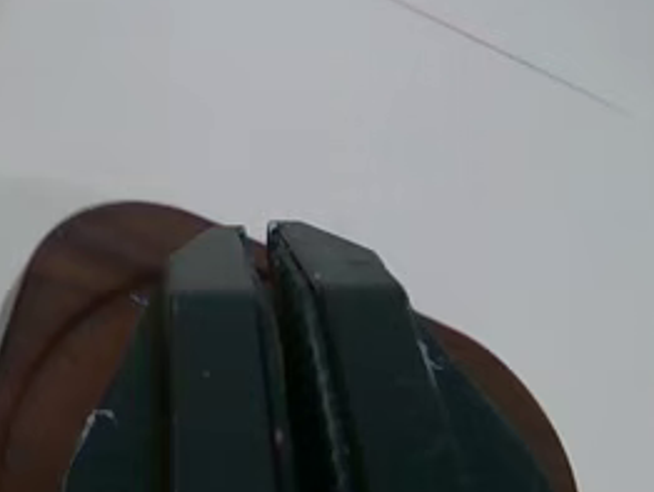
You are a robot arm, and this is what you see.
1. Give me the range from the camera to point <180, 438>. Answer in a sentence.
The depth at point <180, 438> is 64 millimetres.
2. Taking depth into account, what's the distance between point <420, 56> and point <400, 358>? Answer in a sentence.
Measured in 3D, the distance from point <420, 56> to point <400, 358> is 172 millimetres.
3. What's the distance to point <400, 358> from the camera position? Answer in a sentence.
In camera coordinates, point <400, 358> has a depth of 72 millimetres.
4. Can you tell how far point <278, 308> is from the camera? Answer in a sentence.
Measured from the camera, point <278, 308> is 84 millimetres away.
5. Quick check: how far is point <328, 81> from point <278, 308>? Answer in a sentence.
The distance of point <328, 81> from point <278, 308> is about 130 millimetres.
